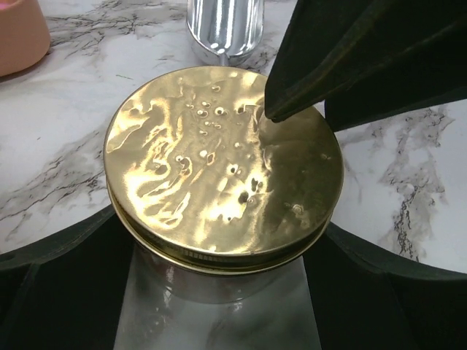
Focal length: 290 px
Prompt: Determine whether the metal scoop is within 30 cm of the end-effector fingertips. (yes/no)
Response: Yes.

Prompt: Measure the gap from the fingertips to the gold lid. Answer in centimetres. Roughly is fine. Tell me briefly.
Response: Distance is 6 cm.

